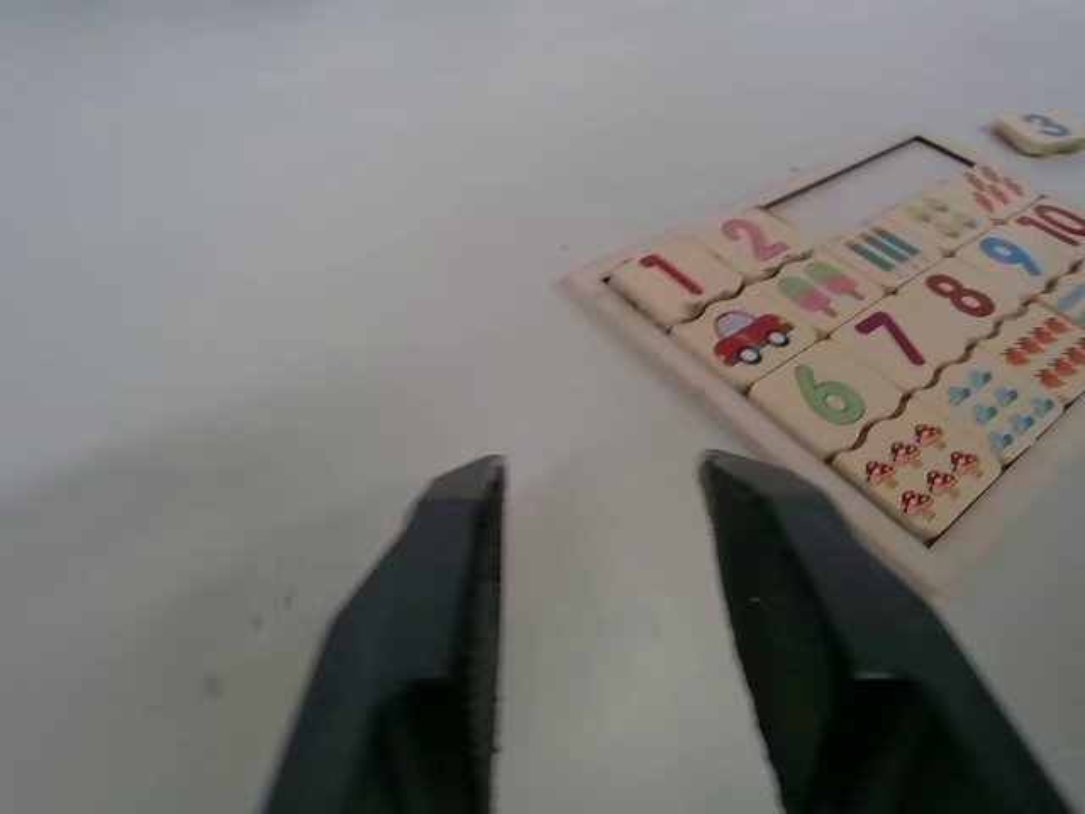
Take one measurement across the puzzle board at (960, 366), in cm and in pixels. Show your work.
Real span ≈ 12.6 cm
Edge pixels: (760, 195), (1071, 461)
Span in the image = √((1071 − 760)² + (461 − 195)²) = 409 px
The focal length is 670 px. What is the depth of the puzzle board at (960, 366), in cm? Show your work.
Distance from the camera = focal length × real span ÷ span in the image = 670 × 12.6 ÷ 409 = 20.6 cm
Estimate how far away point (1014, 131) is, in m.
0.290
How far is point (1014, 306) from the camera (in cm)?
20.6
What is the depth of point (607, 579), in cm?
13.8
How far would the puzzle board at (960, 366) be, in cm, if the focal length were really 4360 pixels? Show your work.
Distance from the camera = focal length × real span ÷ span in the image = 4360 × 12.6 ÷ 409 = 134.3 cm
